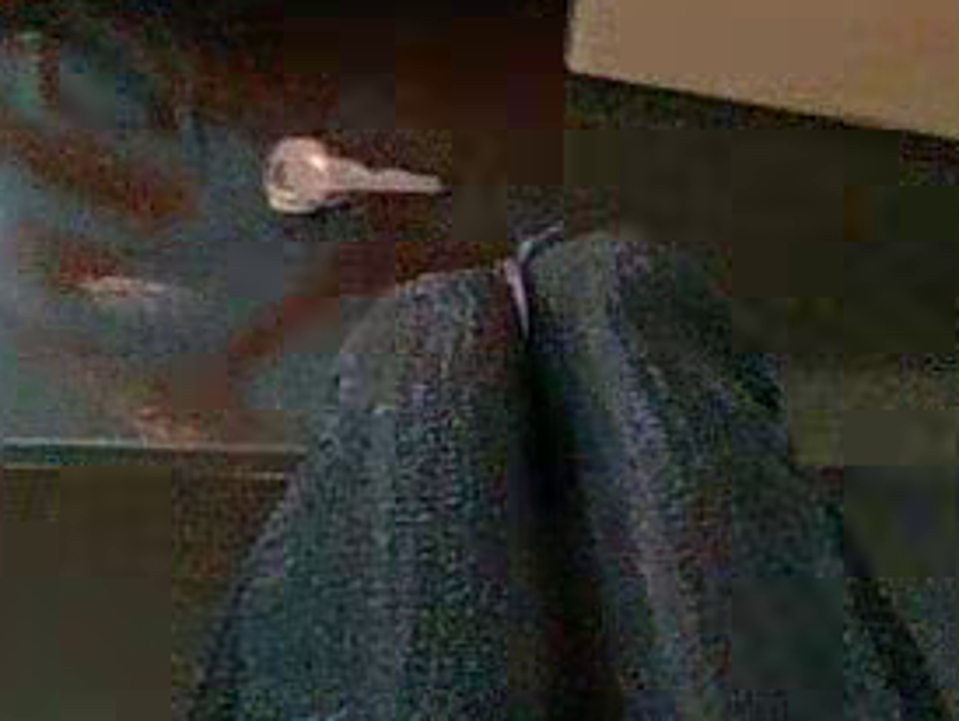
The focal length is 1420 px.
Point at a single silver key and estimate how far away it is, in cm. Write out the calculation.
Location: (348, 176)
Opposite edges: (264, 176), (435, 176)
Size in pixels = 435 - 264 = 171 px
Actual size ~ 5.4 cm
Distance = focal length * actual size / size in pixels = 1420 * 5.4 / 171 = 44.8 cm
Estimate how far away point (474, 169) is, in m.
0.44
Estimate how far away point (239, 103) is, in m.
0.47
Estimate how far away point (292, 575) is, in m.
0.07
